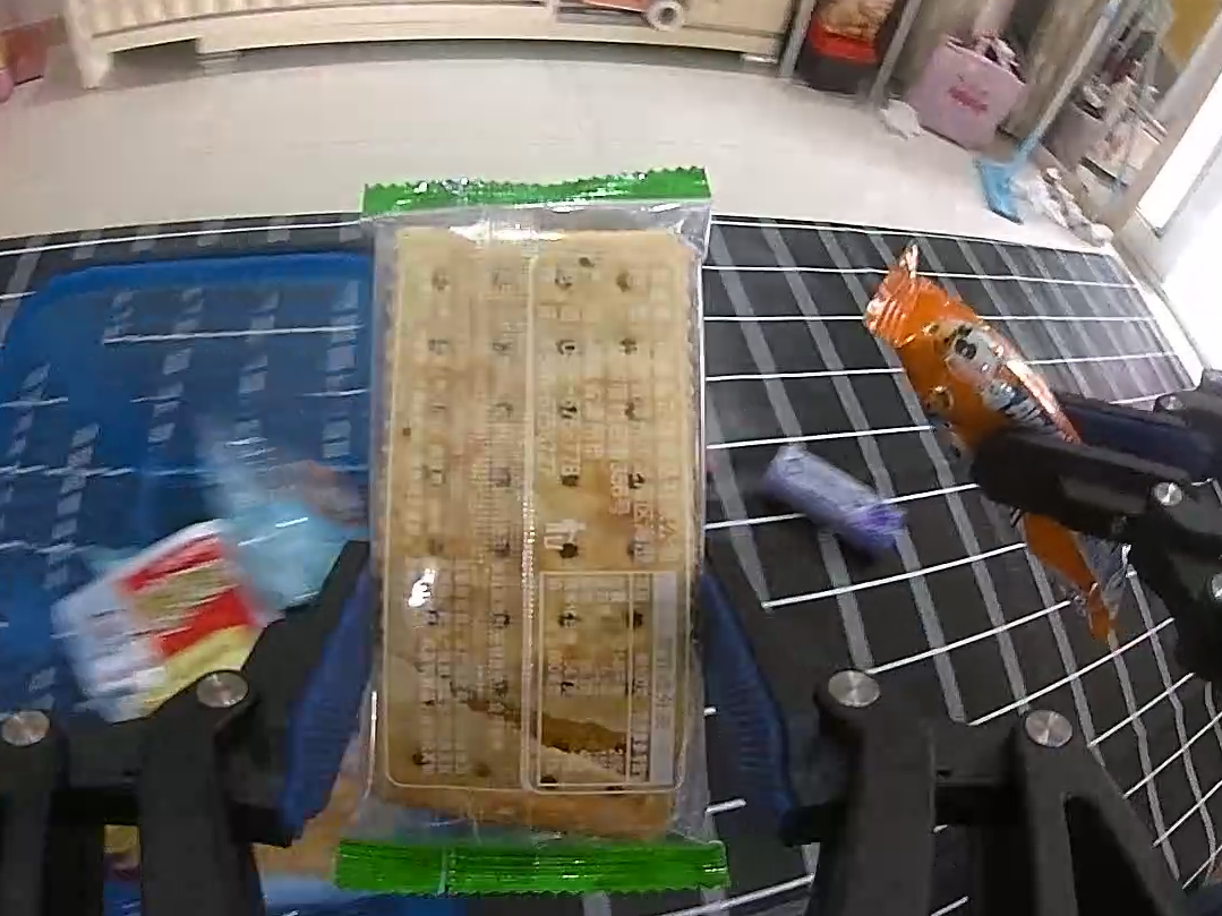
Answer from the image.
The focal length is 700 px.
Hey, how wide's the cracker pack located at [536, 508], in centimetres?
5.3 centimetres, roughly.
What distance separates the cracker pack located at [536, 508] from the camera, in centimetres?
Looks like 11.1 centimetres.
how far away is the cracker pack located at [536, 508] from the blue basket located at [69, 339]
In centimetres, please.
Just about 23.7 centimetres.
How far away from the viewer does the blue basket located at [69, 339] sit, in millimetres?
It's roughly 244 millimetres from the lens.
